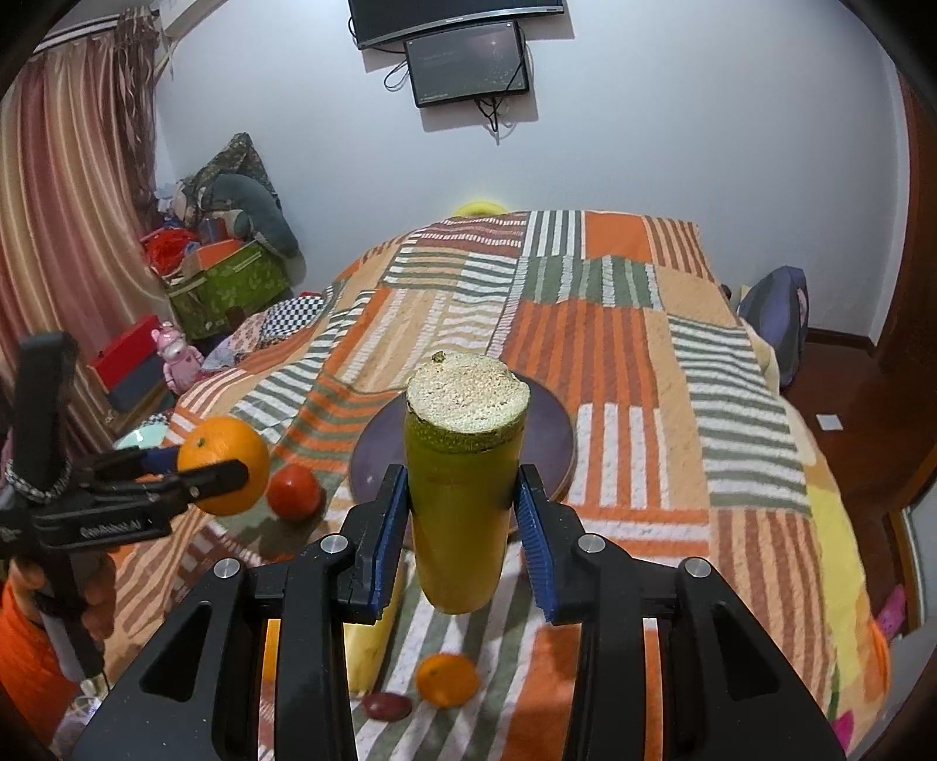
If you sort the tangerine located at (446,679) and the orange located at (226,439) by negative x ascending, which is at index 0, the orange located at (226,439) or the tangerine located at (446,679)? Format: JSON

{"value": "the tangerine"}

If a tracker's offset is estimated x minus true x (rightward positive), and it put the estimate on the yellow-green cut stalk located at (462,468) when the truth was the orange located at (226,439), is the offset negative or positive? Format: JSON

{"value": "positive"}

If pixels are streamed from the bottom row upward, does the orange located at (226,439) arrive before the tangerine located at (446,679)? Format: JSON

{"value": "no"}

